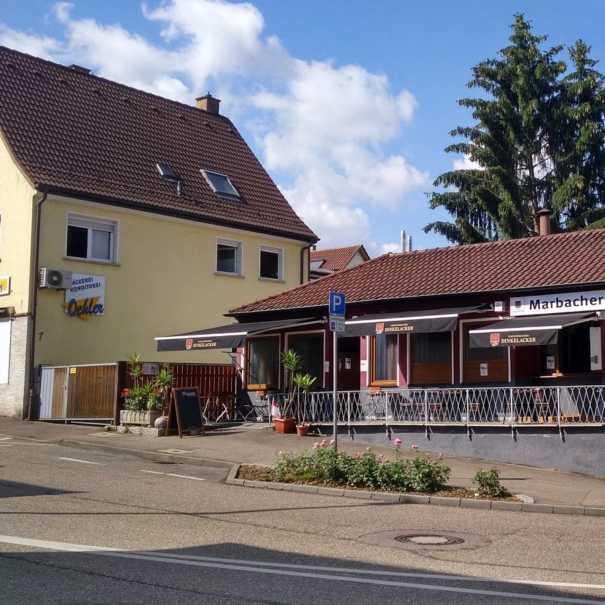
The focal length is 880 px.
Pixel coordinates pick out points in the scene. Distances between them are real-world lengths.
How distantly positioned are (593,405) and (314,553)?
12021 millimetres

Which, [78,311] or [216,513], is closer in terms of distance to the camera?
[216,513]

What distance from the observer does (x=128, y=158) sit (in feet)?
97.3

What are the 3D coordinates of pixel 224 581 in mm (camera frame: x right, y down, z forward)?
(-634, 2261, 7156)

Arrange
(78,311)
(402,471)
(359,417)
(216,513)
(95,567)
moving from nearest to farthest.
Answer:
1. (95,567)
2. (216,513)
3. (402,471)
4. (359,417)
5. (78,311)

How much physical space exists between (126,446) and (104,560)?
37.7 feet

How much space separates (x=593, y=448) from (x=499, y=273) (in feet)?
19.3

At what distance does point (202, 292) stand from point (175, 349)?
7059 millimetres

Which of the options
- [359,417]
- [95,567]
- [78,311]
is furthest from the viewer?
[78,311]

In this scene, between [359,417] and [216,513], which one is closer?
[216,513]

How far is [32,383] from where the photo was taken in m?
25.0

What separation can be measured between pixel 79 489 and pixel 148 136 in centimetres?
2075

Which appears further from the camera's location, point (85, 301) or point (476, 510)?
point (85, 301)

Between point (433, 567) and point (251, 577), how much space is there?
180cm

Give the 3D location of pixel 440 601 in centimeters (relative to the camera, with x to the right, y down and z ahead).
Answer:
(104, 225, 666)

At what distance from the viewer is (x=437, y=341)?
2178cm

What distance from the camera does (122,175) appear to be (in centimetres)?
2861

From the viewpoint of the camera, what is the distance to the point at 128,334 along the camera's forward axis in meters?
27.6

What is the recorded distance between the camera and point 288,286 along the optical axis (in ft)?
107

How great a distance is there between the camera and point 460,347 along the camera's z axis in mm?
21328

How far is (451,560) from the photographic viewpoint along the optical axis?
8.48 metres

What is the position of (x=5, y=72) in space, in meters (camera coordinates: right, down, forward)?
(-9.65, -7.44, 28.67)

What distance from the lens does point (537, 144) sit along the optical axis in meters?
39.4
